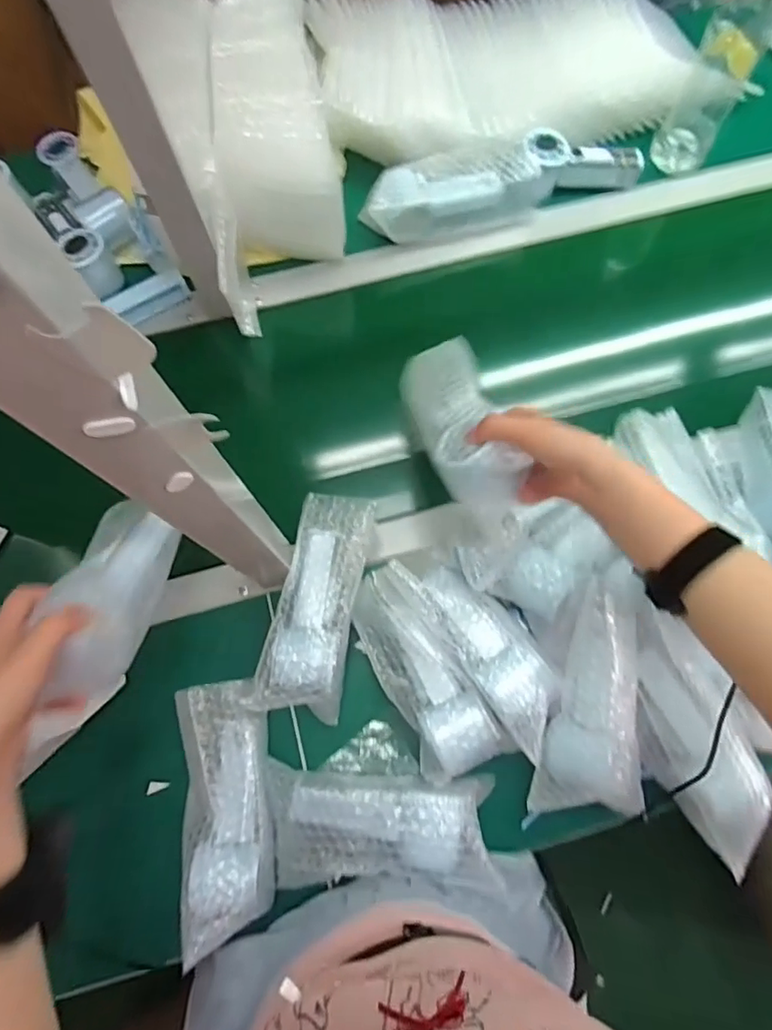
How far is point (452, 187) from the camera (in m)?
0.643
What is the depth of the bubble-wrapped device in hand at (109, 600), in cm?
41.1
